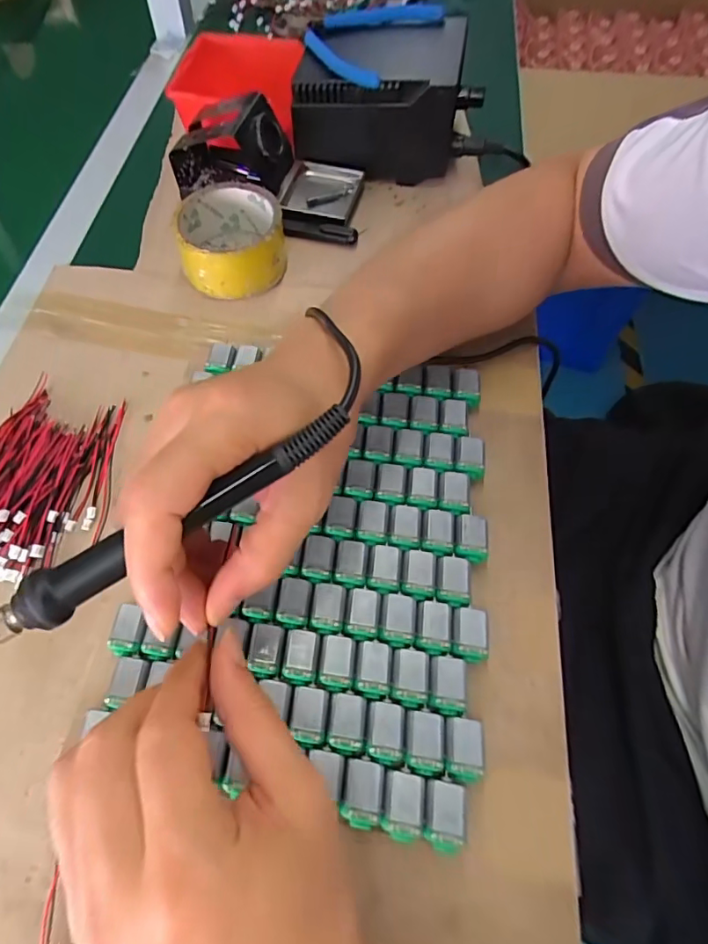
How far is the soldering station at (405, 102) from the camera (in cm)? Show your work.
Edges: (291, 101), (482, 100)
Actual span parallel to the image plane ≈ 17.4 cm
Apparent span = sqrt((482 - 291)^2 + (101 - 100)^2) = 191 px
Focal length ≈ 510 px
Distance = focal length * actual span / apparent span = 510 * 17.4 / 191 = 46.5 cm
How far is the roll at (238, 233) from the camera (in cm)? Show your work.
Edges: (231, 181), (231, 300)
Actual span parallel to the image plane ≈ 9.7 cm
Apparent span = 300 - 181 = 119 px
Distance = focal length * actual span / apparent span = 510 * 9.7 / 119 = 41.6 cm
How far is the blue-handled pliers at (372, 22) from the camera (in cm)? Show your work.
Edges: (305, 26), (439, 26)
Actual span parallel to the image plane ≈ 11.9 cm
Apparent span = 439 - 305 = 134 px
Distance = focal length * actual span / apparent span = 510 * 11.9 / 134 = 45.3 cm
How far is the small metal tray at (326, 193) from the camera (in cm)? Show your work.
Edges: (282, 185), (358, 199)
Actual span parallel to the image plane ≈ 7.0 cm
Apparent span = sqrt((358 - 282)^2 + (199 - 185)^2) = 77 px
Distance = focal length * actual span / apparent span = 510 * 7.0 / 77 = 46.4 cm
